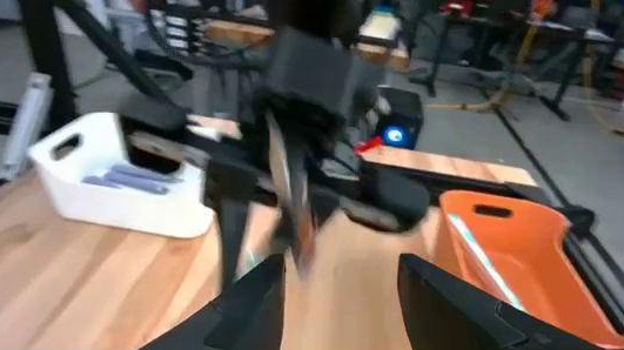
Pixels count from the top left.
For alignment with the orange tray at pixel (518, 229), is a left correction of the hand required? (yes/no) No
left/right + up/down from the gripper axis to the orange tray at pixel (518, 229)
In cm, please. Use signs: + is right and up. (23.3, -12.7)
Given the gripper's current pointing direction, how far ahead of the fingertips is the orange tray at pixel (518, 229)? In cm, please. 31.9
